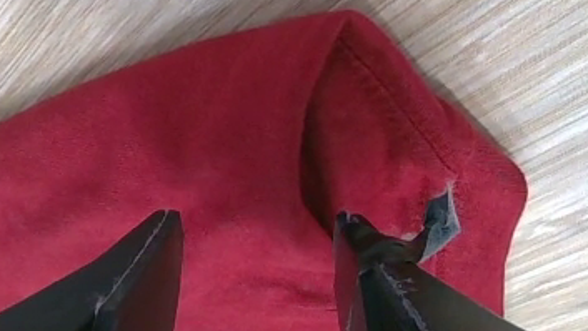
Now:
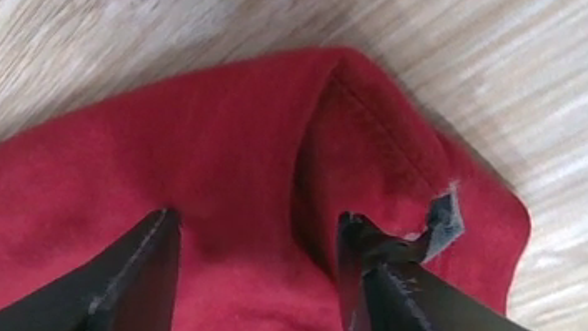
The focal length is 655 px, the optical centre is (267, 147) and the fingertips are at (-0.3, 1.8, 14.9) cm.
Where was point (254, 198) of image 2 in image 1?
[264, 161]
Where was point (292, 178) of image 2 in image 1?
[300, 139]
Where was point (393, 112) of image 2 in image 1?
[397, 78]
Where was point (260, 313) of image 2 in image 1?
[266, 280]
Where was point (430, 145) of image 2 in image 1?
[432, 109]
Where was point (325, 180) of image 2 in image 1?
[331, 144]
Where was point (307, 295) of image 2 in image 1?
[313, 257]
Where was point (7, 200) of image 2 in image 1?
[24, 168]
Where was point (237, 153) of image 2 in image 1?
[248, 117]
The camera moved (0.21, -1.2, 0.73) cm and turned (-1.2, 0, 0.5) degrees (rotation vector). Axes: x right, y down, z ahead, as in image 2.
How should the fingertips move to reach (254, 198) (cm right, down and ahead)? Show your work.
In image 1: (264, 161)
Lens distortion: small
Without the rotation = (264, 161) rotated by (1.2, 0, -0.5) degrees = (264, 147)
Shift in y = 147 − 198 = -51 px
Pixels from centre = 147 − 147 = 0 px
Depth = (focal length × move down − pixels from centre × move ahead) ÷ shift = (655 × (-1.2) − 0 × 0.73) ÷ (-51) = (-786 − 0) ÷ (-51) = -786 ÷ (-51) = 15.4 cm
Right of the camera = (x − centre x) × depth ÷ focal length = (254 − 267) × 15.4 ÷ 655 = -0.3 cm
Down from the camera = (y − centre y) × depth ÷ focal length = (198 − 147) × 15.4 ÷ 655 = 1.2 cm
From the fingertips = (right, down, depth) − fingertips = (-0.3, 1.2, 15.4) − (-0.3, 1.8, 14.9) = (0.0, -0.6, 0.5) cm
If I closed now, would that point be between the fingertips? maybe
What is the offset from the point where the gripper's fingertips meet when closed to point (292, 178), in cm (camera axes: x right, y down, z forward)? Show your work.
In image 1: (300, 139)
Lens distortion: small
Without the rotation = (300, 139) rotated by (1.2, 0, -0.5) degrees = (300, 125)
Shift in y = 125 − 178 = -53 px
Pixels from centre = 125 − 147 = -22 px
Depth = (focal length × move down − pixels from centre × move ahead) ÷ shift = (655 × (-1.2) − (-22) × 0.73) ÷ (-53) = (-786 − (-16.06)) ÷ (-53) = -769.94 ÷ (-53) = 14.5 cm
Right of the camera = (x − centre x) × depth ÷ focal length = (292 − 267) × 14.5 ÷ 655 = 0.6 cm
Down from the camera = (y − centre y) × depth ÷ focal length = (178 − 147) × 14.5 ÷ 655 = 0.7 cm
From the fingertips = (right, down, depth) − fingertips = (0.6, 0.7, 14.5) − (-0.3, 1.8, 14.9) = (0.9, -1.1, -0.4) cm
If I closed now, would that point be between the fingertips? maybe
